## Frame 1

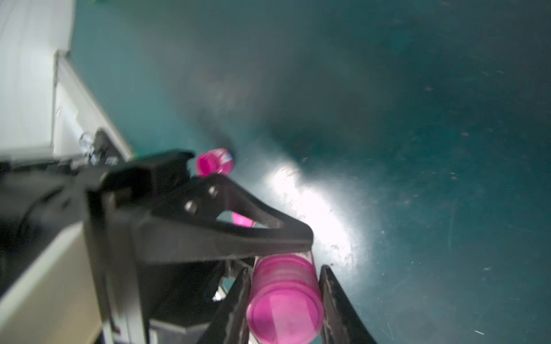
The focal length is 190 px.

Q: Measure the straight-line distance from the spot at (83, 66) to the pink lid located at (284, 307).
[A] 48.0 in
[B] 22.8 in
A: B
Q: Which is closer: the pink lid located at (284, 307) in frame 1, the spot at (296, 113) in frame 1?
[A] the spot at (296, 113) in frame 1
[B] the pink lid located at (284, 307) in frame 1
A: B
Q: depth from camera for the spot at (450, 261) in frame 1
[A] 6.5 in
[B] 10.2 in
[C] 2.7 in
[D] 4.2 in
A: A
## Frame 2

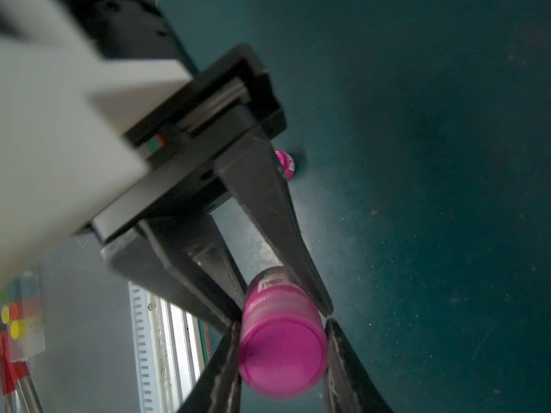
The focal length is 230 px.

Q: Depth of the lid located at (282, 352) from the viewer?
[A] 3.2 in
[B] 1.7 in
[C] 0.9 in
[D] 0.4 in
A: A
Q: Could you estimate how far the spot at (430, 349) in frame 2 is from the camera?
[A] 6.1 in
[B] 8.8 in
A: B
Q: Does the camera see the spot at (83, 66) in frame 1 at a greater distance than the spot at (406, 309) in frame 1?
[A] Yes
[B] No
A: A
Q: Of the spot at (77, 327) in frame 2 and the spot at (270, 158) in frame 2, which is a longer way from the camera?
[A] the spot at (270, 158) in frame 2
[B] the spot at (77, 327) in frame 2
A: B
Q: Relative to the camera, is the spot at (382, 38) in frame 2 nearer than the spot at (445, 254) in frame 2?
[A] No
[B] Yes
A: A
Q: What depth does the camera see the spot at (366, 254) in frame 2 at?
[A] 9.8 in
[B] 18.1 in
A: A
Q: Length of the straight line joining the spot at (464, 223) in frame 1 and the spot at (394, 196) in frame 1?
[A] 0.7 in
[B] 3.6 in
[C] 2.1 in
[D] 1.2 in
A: C
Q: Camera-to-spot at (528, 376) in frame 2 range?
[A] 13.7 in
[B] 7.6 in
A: B
